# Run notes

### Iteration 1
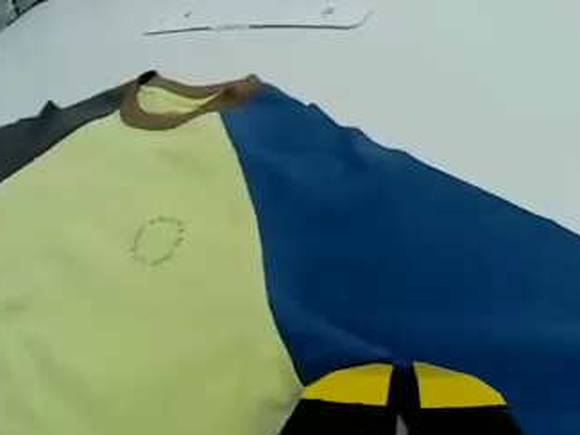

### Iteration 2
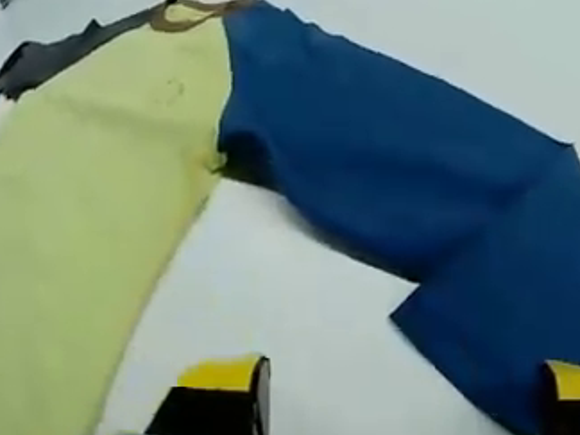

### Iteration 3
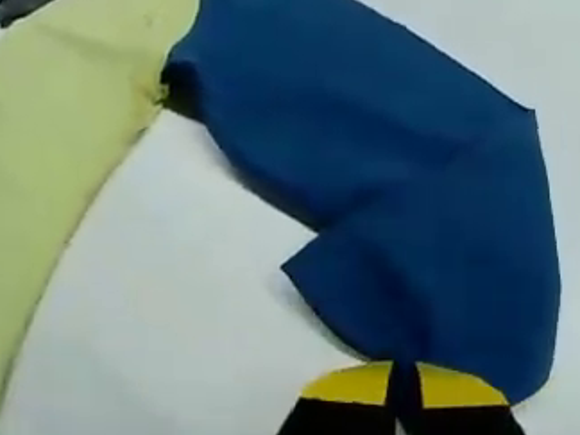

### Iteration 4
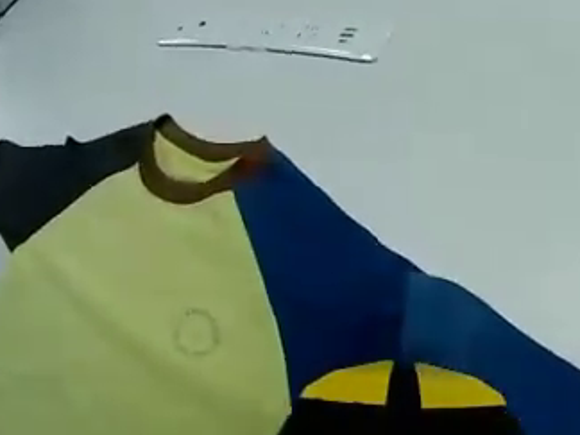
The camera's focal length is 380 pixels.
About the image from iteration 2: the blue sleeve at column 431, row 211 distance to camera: 164 mm
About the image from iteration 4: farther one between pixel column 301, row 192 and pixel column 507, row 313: pixel column 301, row 192
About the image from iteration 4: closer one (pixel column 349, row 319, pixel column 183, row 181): pixel column 349, row 319
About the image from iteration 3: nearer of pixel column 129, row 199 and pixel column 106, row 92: pixel column 129, row 199
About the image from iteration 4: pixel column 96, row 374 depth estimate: 241 mm
